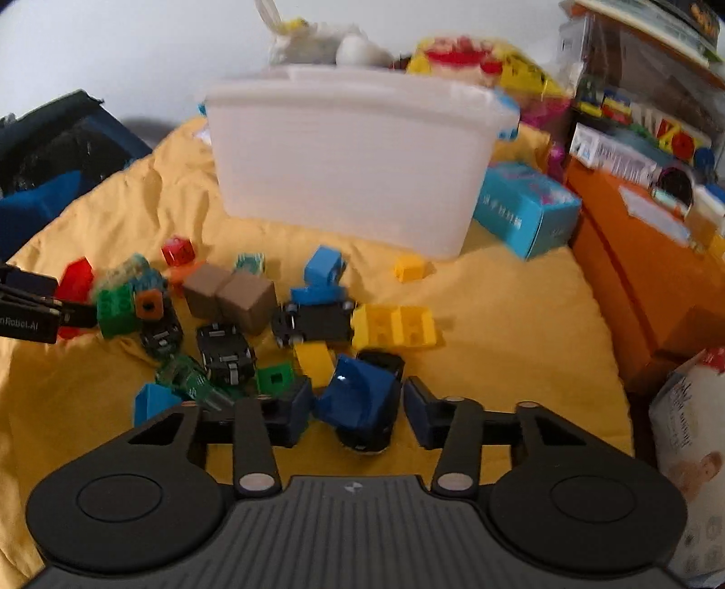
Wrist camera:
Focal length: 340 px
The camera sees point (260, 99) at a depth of 21.6 centimetres.
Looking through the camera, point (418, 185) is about 24.1 centimetres away.
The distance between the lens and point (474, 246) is 30.3 centimetres.
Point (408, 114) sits 20.1 centimetres from the camera.
